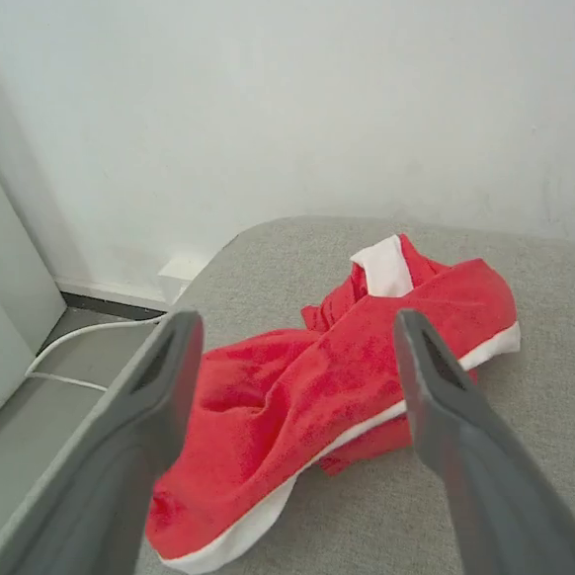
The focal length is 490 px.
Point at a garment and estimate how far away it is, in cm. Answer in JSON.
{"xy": [299, 406], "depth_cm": 20.2}
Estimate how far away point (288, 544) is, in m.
0.225
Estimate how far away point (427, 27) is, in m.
0.462
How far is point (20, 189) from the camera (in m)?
0.822
